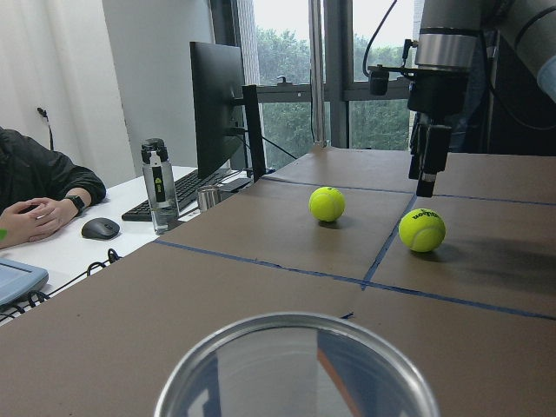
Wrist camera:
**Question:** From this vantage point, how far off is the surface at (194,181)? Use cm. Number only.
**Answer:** 143.1

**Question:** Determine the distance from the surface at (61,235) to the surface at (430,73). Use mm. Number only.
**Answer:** 978

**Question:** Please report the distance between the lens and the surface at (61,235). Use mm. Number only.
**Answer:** 1065

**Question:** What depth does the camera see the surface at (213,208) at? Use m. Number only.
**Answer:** 0.891

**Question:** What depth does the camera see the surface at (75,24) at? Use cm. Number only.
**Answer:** 215.6

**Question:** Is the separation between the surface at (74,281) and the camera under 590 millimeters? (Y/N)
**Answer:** N.

